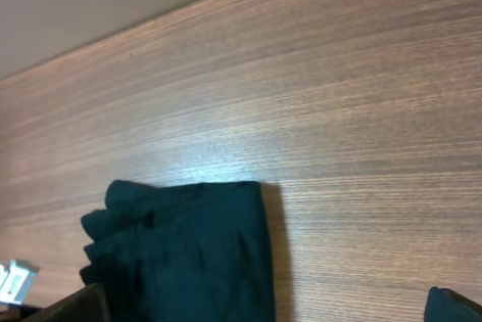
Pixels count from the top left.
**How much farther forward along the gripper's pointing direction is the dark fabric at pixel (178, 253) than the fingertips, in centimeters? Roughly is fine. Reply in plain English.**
The dark fabric: 24 centimetres.

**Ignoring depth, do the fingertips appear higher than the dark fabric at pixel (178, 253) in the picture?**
No.

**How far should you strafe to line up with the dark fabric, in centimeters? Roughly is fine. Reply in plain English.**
Something like 11 centimetres to the left.

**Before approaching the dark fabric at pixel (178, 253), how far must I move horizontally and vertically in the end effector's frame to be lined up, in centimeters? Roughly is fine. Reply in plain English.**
Move 11 centimetres to the left and 17 centimetres down.

